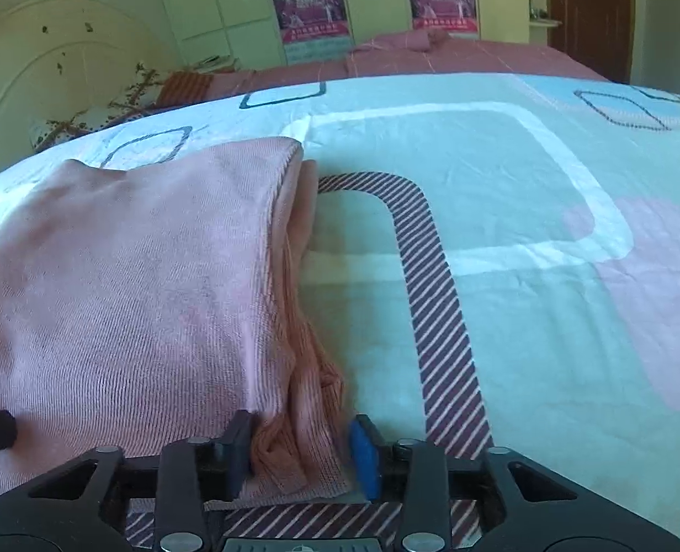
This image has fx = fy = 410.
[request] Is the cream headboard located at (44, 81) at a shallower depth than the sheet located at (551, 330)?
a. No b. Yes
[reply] a.
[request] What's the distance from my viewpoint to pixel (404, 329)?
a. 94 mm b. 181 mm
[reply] b.
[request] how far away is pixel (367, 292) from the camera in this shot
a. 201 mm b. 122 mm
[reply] a.
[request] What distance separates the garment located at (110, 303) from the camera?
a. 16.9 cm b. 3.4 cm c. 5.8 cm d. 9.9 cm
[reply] a.
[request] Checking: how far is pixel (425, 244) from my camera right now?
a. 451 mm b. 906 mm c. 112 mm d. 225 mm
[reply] d.
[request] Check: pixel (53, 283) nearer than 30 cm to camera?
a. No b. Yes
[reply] b.
